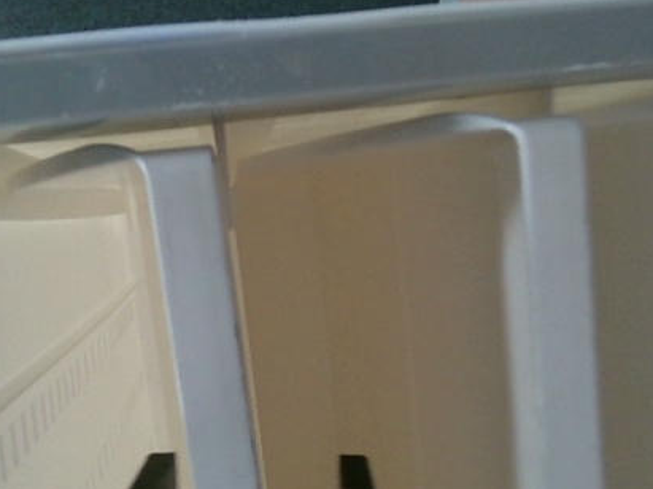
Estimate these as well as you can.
### Where in the image do you see a white handle bar, and how far from the camera (in cm)?
(205,413), 10.9 cm

### Say the depth of the point at (507,488). Reply in plain English.
The point at (507,488) sits 14.6 cm from the camera.

### Taking depth into account, what's the distance between the point at (564,53) and the point at (359,88)? Reply in plain English.
The vector from the point at (564,53) to the point at (359,88) has a length of 3.6 cm.

